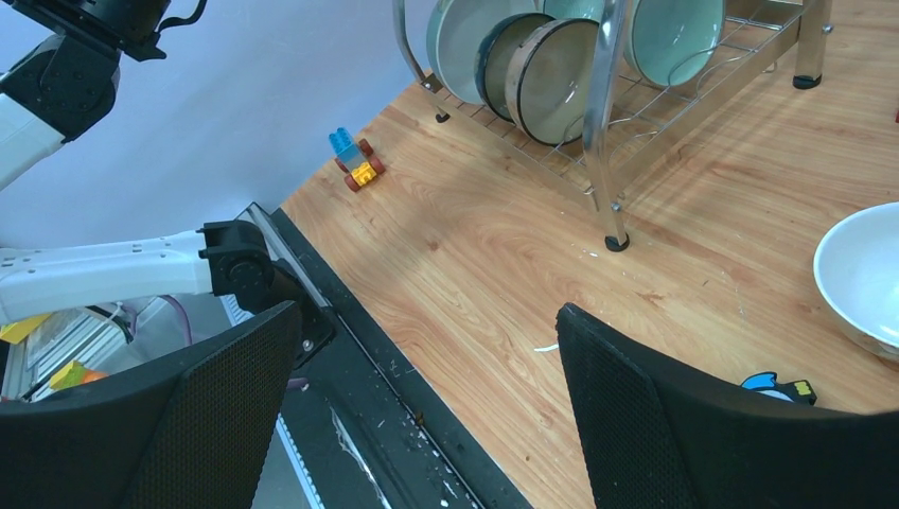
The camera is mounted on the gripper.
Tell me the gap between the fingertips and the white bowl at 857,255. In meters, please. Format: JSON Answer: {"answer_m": 0.347}
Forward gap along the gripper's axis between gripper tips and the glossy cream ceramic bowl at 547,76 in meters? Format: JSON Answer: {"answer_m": 0.351}
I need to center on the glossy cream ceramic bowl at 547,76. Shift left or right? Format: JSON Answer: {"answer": "right"}
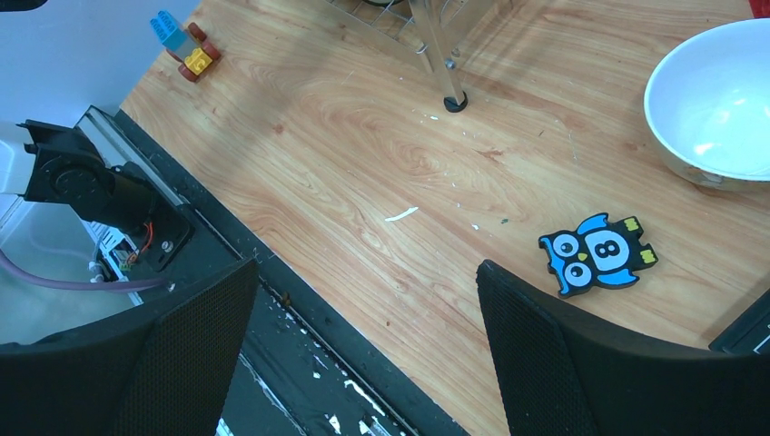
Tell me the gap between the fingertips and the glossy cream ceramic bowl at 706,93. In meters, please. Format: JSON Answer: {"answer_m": 0.297}
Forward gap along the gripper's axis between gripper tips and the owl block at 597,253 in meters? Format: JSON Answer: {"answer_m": 0.081}
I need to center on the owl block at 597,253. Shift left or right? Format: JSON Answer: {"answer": "right"}
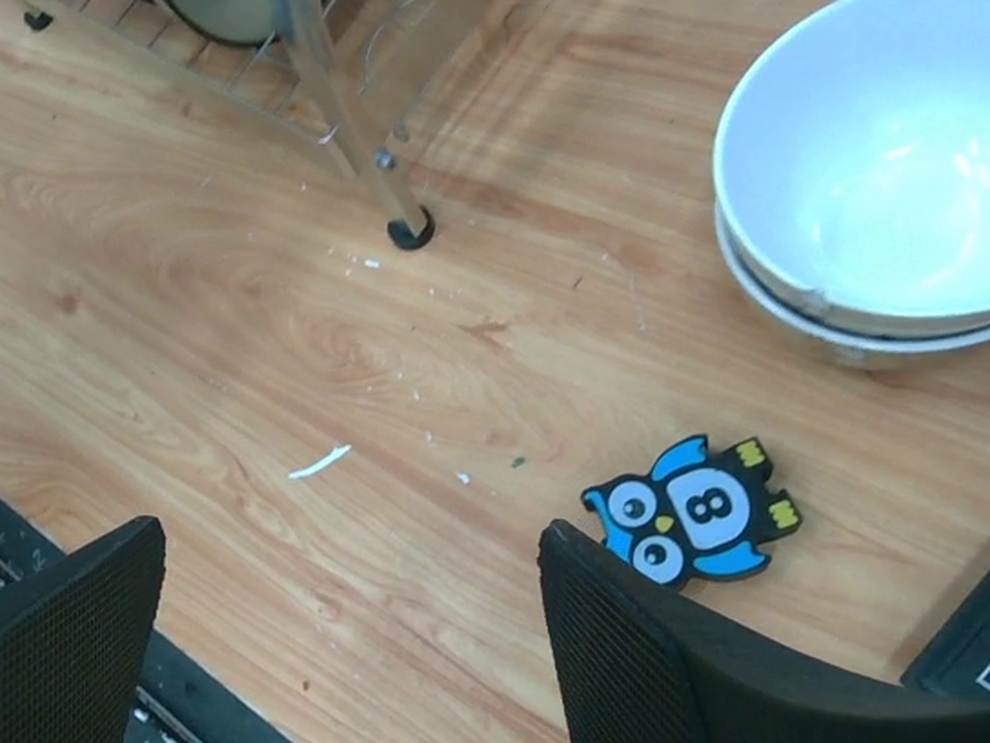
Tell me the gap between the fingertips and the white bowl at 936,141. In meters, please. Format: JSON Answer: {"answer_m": 0.253}
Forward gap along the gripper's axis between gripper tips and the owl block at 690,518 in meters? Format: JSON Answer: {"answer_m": 0.083}
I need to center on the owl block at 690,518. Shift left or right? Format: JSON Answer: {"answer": "right"}
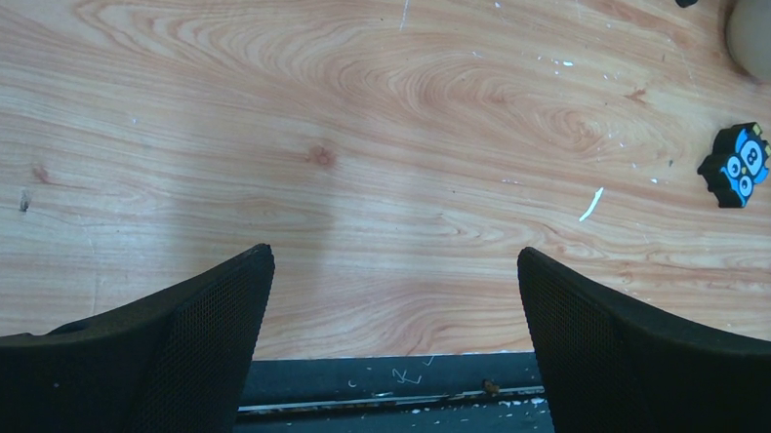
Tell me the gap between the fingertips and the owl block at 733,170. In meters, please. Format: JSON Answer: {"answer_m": 0.356}
